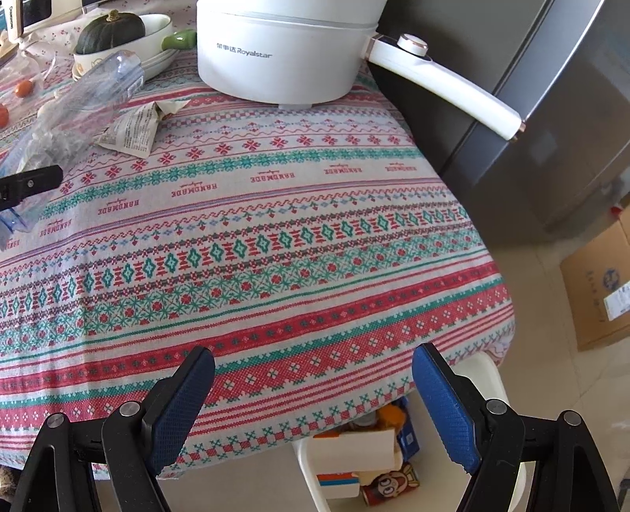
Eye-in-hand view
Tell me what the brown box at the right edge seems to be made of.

Cardboard.

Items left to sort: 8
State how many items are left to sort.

There are 8 items left to sort.

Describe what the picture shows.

Gripper jaws reach toward a table with a patterned cloth, a white appliance, a bowl and plastic packaging on it, with an open bin of packages below.

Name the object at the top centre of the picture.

It is a white electric cooking pot with a long handle.

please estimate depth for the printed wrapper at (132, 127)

approximately 21.2 cm

